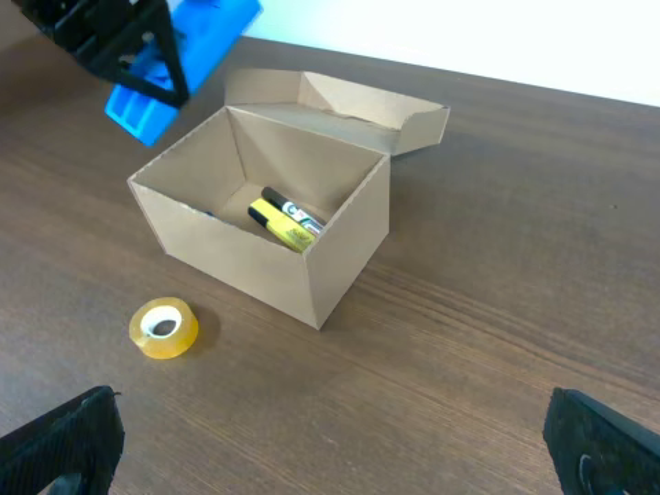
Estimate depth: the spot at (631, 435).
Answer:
0.070 m
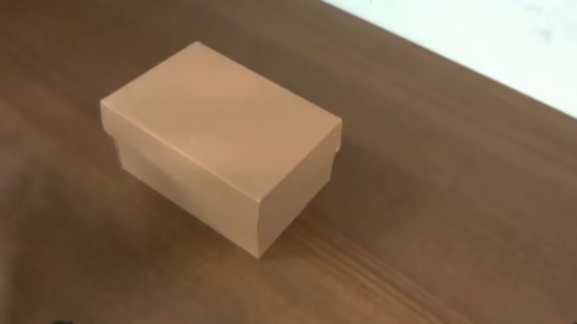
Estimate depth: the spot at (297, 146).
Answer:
0.482 m
